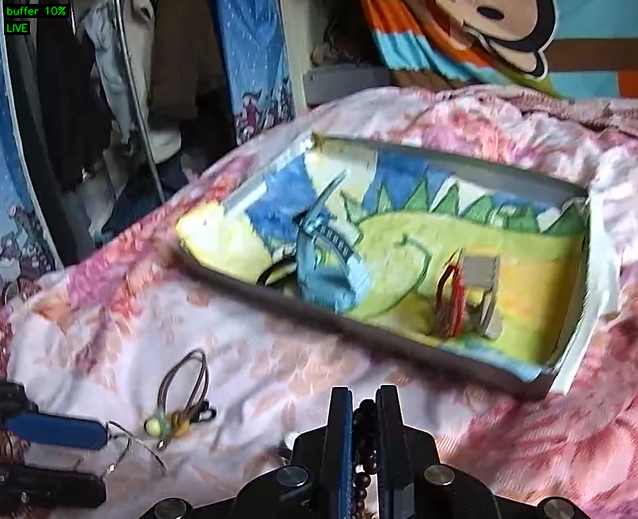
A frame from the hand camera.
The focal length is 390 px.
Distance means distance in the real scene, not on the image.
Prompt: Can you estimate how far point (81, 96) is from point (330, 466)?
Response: 106.7 cm

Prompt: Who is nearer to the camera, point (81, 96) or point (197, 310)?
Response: Point (197, 310)

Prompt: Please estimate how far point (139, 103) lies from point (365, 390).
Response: 107.7 cm

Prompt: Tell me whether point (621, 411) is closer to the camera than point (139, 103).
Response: Yep

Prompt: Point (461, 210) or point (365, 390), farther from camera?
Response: Point (461, 210)

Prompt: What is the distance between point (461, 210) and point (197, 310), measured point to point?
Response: 27.6 cm

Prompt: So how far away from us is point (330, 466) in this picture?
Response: 7.9 cm

